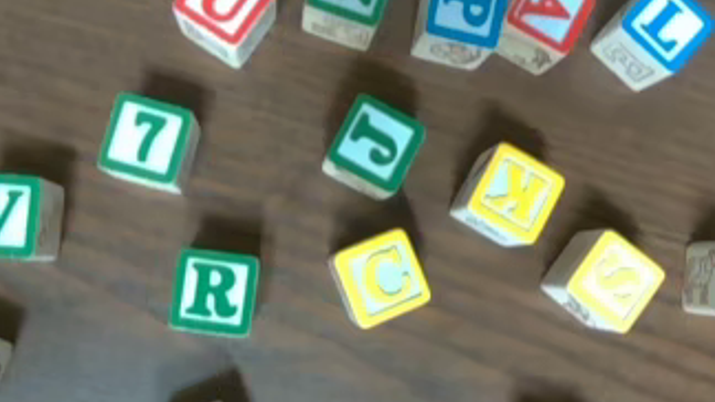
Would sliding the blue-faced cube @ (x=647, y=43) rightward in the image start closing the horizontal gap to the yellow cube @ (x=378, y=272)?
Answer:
no
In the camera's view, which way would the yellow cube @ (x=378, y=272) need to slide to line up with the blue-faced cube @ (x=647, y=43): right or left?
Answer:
right
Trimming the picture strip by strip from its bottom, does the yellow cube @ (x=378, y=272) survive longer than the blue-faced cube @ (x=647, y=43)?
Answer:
no
